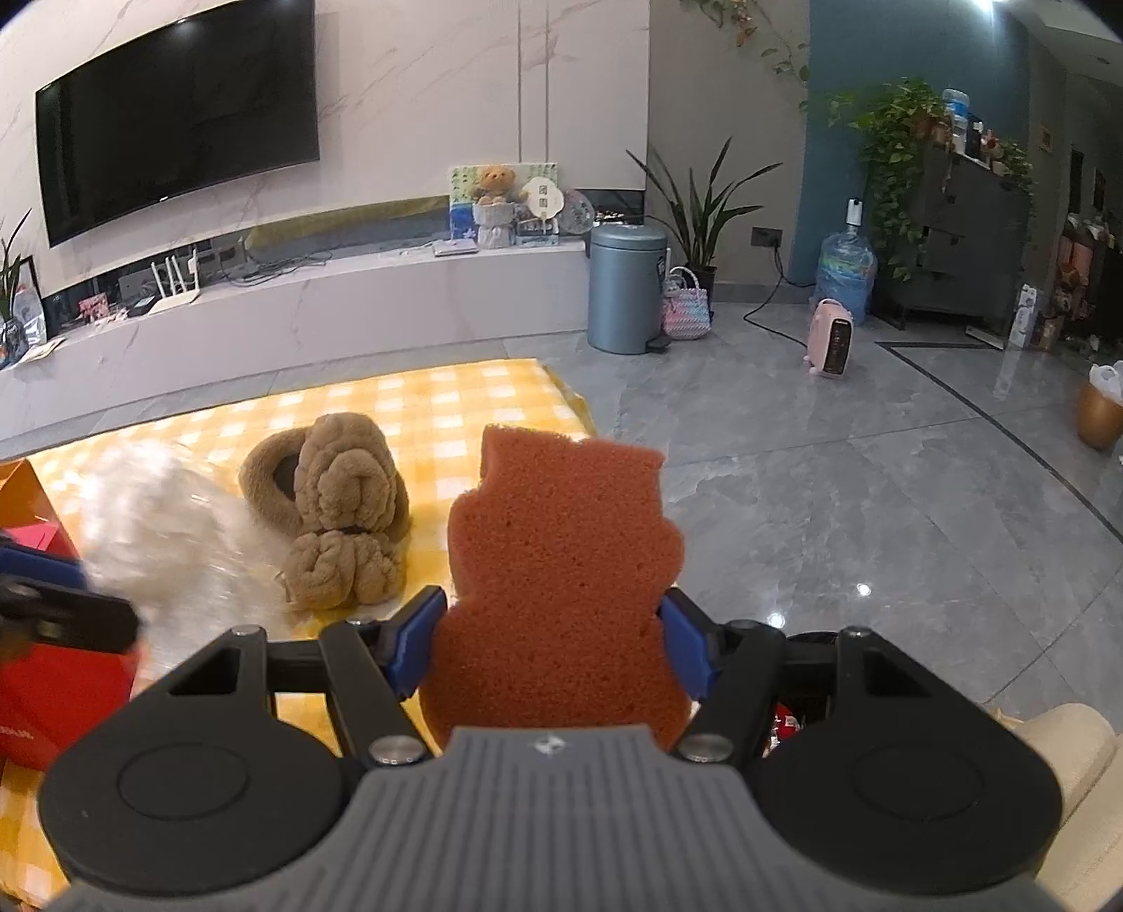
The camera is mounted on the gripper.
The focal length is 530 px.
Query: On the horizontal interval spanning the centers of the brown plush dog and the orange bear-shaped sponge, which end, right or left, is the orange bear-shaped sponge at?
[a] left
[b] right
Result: [b]
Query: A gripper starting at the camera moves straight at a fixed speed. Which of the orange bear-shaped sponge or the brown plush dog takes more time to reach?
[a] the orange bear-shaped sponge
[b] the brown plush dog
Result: [b]
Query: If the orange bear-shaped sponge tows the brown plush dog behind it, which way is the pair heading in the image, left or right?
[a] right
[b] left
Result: [a]
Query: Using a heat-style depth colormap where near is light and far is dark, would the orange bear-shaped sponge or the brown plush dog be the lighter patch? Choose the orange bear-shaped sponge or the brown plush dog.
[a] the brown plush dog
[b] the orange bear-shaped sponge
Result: [b]
